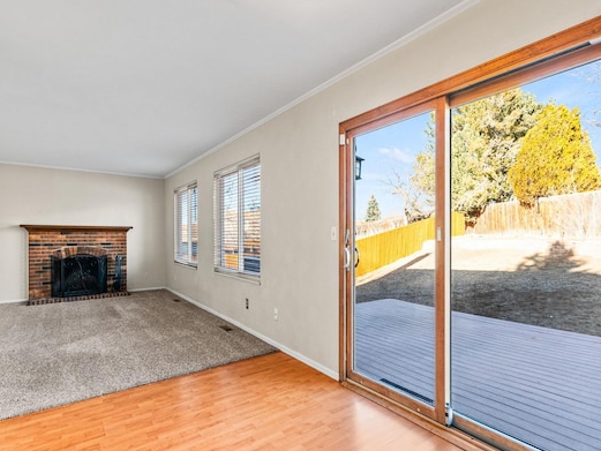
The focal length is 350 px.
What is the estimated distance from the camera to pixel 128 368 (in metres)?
3.00

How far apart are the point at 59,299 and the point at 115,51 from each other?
5.28m

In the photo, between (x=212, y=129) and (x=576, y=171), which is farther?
(x=212, y=129)

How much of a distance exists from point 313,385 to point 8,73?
3454 mm

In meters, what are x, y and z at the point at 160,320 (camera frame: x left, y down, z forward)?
(1.90, 1.29, 4.67)

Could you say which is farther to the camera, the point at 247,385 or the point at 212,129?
the point at 212,129

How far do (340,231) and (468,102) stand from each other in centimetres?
126

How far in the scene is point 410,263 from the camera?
2440 millimetres

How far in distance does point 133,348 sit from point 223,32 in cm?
303

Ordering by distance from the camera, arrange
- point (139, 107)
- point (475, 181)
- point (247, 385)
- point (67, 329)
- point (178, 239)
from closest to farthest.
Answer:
point (475, 181) → point (247, 385) → point (139, 107) → point (67, 329) → point (178, 239)

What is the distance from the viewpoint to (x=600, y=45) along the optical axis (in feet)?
5.16

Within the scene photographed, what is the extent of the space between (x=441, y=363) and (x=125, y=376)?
2.48m

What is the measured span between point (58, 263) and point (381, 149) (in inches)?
248

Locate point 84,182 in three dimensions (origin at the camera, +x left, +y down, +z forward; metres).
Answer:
(4.08, -0.79, 6.64)

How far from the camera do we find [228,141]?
15.4 feet

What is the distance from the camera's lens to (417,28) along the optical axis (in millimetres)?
2223

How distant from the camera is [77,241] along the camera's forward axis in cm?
649

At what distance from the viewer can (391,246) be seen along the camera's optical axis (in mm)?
2581

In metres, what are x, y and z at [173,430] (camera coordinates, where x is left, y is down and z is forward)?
(0.78, 1.27, 2.07)

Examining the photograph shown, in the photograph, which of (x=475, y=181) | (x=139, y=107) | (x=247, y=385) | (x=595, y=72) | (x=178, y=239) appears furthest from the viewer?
(x=178, y=239)

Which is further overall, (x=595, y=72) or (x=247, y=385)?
(x=247, y=385)

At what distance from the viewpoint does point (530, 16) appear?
1.75 m

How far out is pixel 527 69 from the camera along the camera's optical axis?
1.82m
